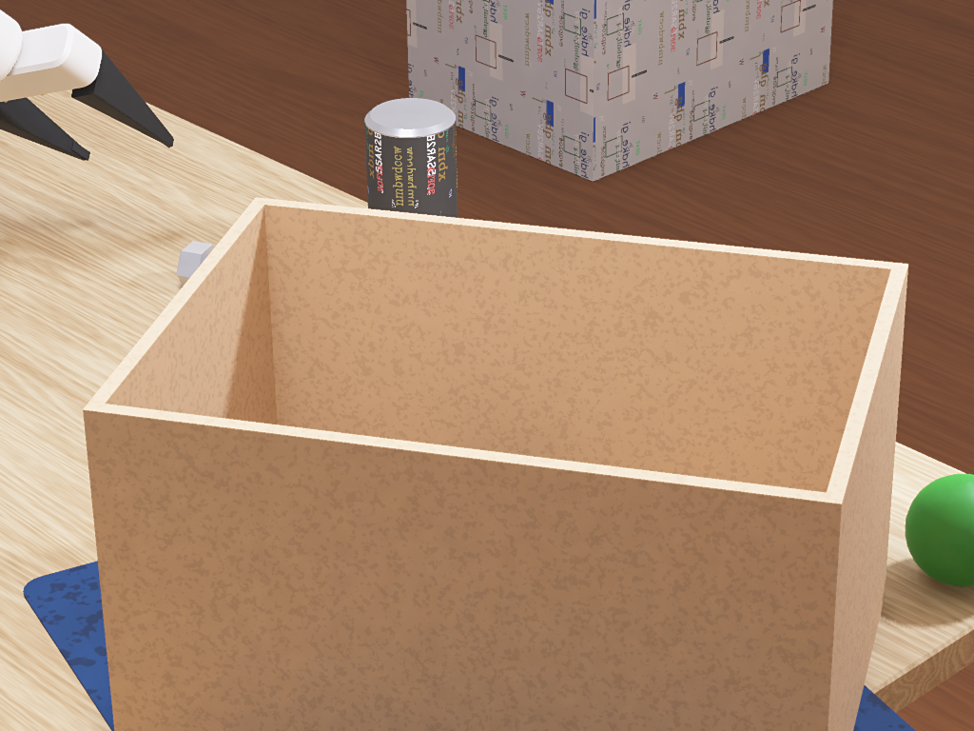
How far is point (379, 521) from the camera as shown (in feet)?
4.22

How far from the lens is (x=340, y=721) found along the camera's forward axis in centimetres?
135.2

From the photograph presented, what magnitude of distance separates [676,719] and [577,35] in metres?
2.41

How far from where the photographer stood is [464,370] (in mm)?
1530

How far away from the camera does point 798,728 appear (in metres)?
1.28

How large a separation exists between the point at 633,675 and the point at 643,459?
0.26 metres

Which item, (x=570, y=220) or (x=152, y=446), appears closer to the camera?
(x=152, y=446)

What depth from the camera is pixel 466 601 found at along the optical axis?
1.29 meters

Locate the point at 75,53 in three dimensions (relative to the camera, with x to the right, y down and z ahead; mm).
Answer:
(-280, -212, 1771)

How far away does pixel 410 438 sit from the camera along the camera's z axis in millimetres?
1562

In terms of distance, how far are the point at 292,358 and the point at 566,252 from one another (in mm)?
190

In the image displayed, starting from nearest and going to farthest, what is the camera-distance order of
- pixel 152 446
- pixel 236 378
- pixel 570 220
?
pixel 152 446 → pixel 236 378 → pixel 570 220

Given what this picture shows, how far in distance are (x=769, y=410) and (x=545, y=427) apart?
135 mm

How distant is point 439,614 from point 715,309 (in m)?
0.27

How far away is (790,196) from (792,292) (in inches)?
87.69

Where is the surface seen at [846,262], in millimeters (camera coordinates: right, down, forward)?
(198, -57, 1436)

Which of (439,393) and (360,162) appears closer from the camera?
(439,393)

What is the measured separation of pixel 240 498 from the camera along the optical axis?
1301mm

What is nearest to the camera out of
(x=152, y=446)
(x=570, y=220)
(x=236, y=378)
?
(x=152, y=446)

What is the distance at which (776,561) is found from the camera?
4.057ft

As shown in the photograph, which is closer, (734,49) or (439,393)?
(439,393)

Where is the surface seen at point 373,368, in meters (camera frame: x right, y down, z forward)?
(-0.067, 0.002, 1.546)

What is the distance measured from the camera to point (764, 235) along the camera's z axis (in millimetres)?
3544
